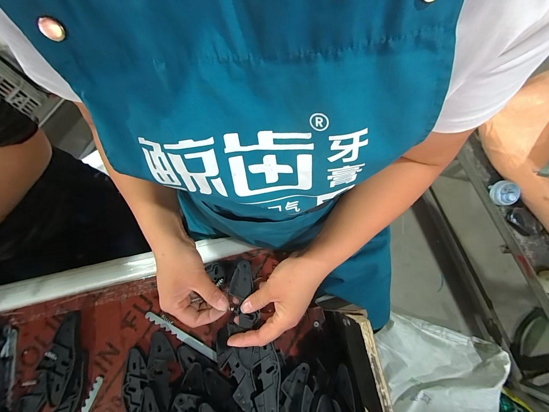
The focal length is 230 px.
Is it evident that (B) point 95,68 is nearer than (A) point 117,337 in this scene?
Yes

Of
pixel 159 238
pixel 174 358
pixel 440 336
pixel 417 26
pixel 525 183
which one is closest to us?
pixel 417 26

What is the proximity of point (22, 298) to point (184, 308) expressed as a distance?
34.6 centimetres

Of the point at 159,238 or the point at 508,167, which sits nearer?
the point at 159,238

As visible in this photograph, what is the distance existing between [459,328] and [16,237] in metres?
1.555

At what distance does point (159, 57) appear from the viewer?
14.5cm

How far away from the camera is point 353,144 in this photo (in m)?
0.169

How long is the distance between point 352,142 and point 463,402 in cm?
122.2

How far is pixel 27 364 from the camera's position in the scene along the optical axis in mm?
386

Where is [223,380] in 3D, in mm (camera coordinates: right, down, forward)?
(-77, 266, 355)

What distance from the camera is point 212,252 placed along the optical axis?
41.8 cm

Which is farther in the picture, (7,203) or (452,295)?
(452,295)

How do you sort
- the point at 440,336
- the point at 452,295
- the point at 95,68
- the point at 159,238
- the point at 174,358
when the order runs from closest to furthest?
1. the point at 95,68
2. the point at 159,238
3. the point at 174,358
4. the point at 440,336
5. the point at 452,295

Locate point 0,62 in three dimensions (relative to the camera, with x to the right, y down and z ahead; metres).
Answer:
(-0.942, -0.495, 0.804)

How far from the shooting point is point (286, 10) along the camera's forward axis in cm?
11.9

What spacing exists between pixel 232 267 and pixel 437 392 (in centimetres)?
103.4

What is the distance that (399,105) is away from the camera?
149mm

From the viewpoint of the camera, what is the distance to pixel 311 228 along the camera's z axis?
354mm

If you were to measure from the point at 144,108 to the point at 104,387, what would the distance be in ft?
1.479

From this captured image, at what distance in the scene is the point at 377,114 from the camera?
0.509ft

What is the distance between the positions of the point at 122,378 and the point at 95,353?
6.2cm

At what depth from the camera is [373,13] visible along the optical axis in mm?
116

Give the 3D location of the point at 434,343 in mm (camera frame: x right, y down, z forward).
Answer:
(664, 570, 969)
